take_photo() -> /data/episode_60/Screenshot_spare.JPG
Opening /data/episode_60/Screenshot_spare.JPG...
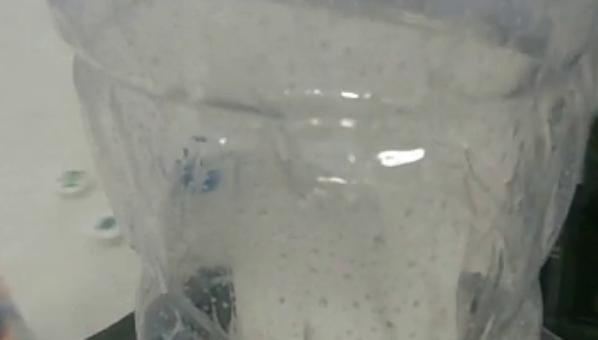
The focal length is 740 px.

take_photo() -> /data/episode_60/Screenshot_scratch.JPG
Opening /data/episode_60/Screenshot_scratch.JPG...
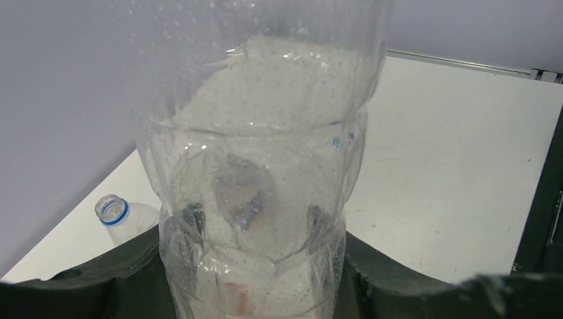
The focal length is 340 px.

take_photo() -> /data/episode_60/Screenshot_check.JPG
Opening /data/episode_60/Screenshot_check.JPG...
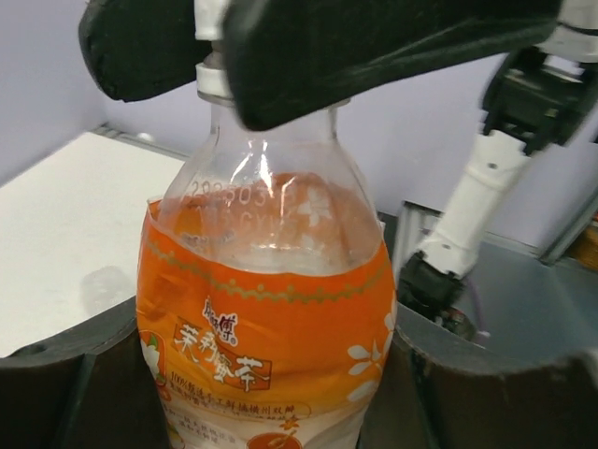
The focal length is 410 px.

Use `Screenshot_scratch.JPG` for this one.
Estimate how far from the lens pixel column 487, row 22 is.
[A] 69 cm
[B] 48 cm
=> A
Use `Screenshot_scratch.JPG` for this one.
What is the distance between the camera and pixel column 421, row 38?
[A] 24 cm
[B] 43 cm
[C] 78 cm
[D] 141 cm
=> C
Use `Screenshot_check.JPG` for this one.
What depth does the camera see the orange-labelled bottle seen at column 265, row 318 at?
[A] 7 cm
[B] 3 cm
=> A
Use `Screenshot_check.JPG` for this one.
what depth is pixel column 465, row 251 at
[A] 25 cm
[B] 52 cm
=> B
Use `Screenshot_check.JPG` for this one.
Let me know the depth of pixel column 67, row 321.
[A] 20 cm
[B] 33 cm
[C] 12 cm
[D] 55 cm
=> D
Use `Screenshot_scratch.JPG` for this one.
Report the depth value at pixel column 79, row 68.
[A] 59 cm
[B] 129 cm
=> A
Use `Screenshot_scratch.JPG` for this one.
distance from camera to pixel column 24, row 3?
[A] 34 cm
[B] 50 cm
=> B
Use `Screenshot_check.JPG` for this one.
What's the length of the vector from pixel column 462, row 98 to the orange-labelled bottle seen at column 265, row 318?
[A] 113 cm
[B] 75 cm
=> B
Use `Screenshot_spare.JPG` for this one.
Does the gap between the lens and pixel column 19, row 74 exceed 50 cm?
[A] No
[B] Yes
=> B
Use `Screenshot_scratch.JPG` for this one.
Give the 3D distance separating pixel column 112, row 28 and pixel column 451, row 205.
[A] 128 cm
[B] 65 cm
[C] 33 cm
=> B
